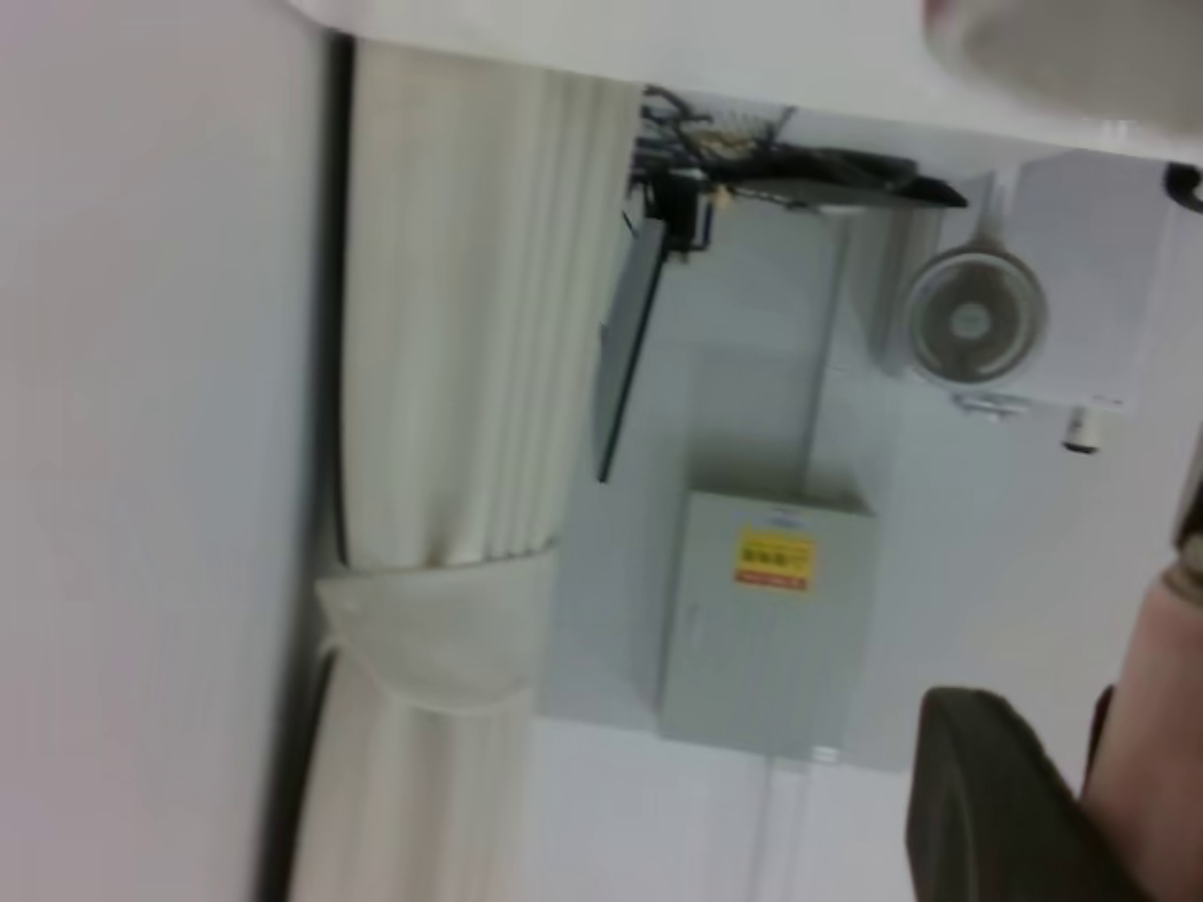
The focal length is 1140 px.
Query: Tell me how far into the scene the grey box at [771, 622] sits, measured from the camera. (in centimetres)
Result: 340.7
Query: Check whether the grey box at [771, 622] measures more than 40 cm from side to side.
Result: yes
